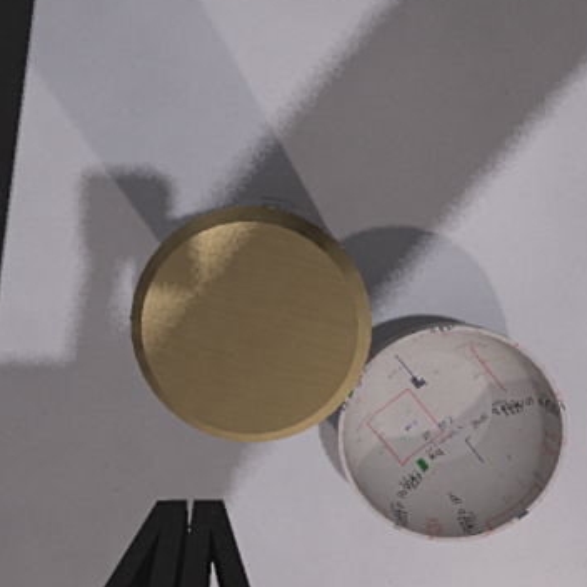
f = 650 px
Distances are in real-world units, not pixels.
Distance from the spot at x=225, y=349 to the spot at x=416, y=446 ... 161 mm
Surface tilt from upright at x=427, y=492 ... 38 deg
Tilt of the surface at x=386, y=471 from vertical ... 41 deg
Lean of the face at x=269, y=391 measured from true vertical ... 90 deg
